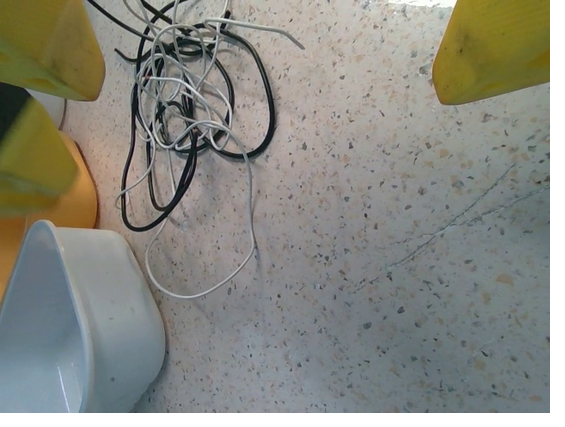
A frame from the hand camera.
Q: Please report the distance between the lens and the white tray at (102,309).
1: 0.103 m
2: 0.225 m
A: 2: 0.225 m
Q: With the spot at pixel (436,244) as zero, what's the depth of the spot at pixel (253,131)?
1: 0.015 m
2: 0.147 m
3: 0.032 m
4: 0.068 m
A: 4: 0.068 m
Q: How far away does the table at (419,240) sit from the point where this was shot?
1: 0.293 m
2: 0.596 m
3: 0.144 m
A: 3: 0.144 m
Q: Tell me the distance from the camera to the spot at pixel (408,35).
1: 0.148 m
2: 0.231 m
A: 1: 0.148 m
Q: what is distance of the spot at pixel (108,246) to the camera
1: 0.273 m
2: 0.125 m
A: 1: 0.273 m
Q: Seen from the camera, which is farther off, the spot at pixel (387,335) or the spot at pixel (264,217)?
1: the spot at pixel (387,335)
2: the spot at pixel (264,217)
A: 2: the spot at pixel (264,217)
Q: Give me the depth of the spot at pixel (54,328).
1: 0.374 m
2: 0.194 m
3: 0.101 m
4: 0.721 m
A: 1: 0.374 m
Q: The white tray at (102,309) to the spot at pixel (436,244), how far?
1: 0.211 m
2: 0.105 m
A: 1: 0.211 m
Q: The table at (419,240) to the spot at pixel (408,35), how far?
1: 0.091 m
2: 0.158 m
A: 1: 0.091 m
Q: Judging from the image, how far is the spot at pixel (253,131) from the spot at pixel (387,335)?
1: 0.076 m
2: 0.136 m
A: 2: 0.136 m
